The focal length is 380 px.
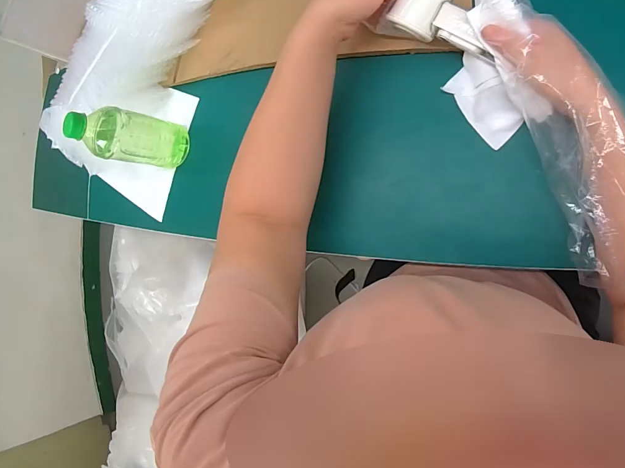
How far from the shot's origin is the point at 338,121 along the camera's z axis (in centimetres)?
45.6

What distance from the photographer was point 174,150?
20.59 inches

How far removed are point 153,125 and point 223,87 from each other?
0.115 m

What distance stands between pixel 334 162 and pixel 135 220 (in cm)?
37.7

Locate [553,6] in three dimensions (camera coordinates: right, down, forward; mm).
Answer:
(254, -260, 307)

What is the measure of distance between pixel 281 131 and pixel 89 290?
178.4 centimetres

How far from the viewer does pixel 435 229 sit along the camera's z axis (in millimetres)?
394

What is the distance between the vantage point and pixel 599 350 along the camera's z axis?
217mm

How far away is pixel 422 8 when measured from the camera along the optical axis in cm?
31.9

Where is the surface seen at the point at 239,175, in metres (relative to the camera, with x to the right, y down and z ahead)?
(-0.073, -0.055, 0.366)

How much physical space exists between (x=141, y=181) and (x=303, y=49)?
1.249 feet

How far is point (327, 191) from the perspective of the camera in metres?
0.463

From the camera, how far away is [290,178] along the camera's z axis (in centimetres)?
36.1

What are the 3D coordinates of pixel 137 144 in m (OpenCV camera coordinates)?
(-0.234, -0.105, 0.449)

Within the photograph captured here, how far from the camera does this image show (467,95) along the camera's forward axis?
0.367 meters

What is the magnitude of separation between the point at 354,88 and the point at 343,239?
18.2 cm

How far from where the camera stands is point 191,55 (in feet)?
1.725
